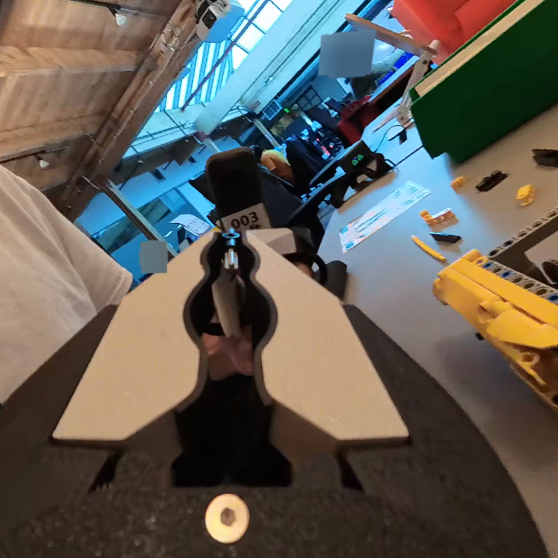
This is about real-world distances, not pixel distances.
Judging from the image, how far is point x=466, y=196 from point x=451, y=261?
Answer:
12.2 cm
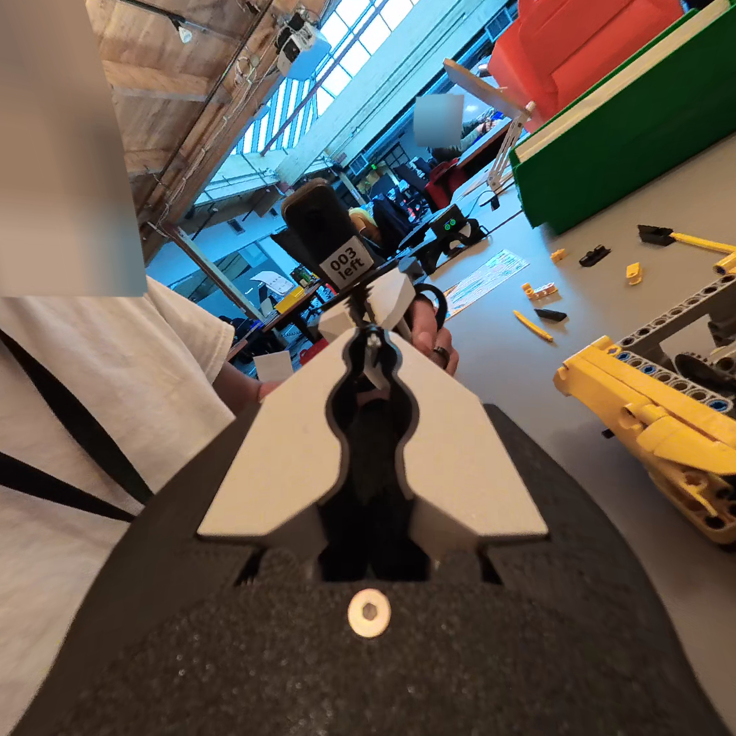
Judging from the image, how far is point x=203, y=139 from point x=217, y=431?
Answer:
599.1 cm
